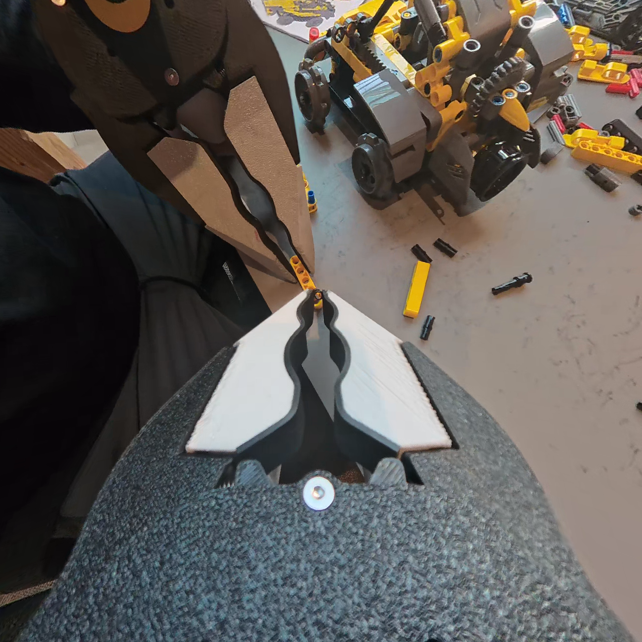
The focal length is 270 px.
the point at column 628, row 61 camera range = 220 mm.
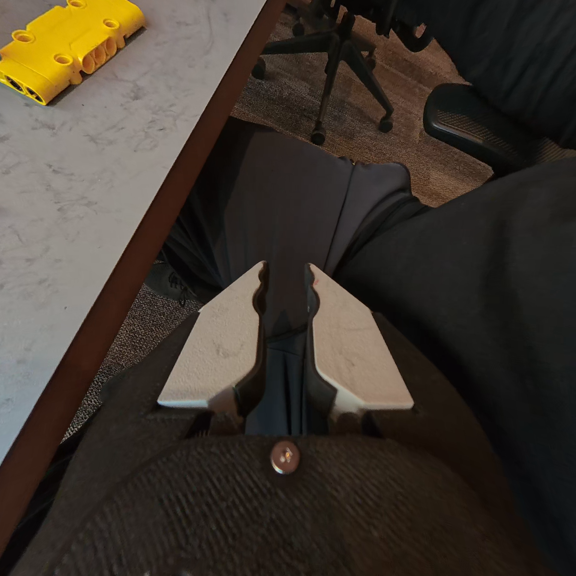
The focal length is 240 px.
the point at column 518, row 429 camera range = 98 mm.
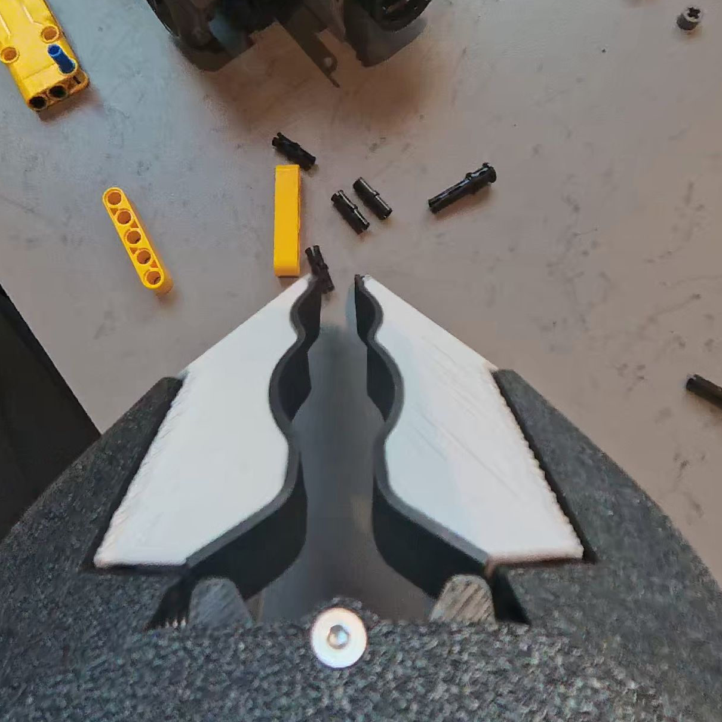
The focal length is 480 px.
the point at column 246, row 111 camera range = 170 mm.
